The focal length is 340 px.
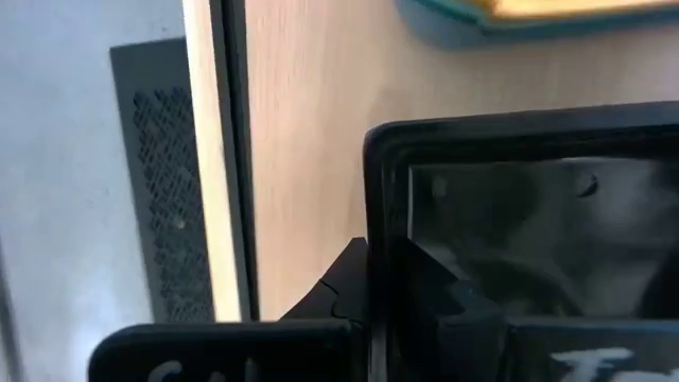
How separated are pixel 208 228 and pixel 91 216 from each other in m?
1.293

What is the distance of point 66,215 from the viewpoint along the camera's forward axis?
4.016 ft

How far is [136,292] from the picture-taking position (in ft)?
4.015

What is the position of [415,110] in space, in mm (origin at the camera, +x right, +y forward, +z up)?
(30, 145, 35)

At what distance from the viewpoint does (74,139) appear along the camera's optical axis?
1.175 meters

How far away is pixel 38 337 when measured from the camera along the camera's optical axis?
1321mm

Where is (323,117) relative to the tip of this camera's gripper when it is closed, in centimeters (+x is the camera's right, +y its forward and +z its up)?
(-1.9, 4.4, 5.3)

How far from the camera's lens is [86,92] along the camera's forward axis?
1.144 meters

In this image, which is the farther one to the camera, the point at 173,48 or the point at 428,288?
the point at 173,48

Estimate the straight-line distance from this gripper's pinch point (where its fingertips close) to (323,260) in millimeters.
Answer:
58

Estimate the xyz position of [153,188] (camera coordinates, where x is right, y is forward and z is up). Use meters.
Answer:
(-0.287, 0.517, 0.009)

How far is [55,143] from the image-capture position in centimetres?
119.0

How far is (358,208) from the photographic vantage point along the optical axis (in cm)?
15.7

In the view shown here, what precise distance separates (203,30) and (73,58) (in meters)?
1.313

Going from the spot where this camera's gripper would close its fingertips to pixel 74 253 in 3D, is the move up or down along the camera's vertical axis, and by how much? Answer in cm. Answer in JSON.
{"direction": "down", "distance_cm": 19.5}

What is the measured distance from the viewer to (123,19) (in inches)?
42.87

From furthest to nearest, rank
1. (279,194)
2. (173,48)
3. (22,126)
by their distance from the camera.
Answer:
(22,126) > (173,48) > (279,194)

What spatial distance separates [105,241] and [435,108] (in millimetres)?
1404

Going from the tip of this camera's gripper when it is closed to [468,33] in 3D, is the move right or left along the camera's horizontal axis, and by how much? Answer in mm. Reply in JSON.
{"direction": "right", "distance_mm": 40}

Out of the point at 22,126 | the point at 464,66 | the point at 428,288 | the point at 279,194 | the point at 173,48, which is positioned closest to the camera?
the point at 428,288

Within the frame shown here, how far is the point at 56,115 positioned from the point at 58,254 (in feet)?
1.651

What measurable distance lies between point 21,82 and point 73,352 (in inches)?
39.65

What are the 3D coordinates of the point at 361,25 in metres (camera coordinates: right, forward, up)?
(0.008, 0.143, 0.070)

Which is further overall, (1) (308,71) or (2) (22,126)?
(2) (22,126)

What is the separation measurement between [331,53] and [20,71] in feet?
5.072

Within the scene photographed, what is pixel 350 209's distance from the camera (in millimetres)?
158

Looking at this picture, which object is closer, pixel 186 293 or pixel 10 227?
pixel 186 293
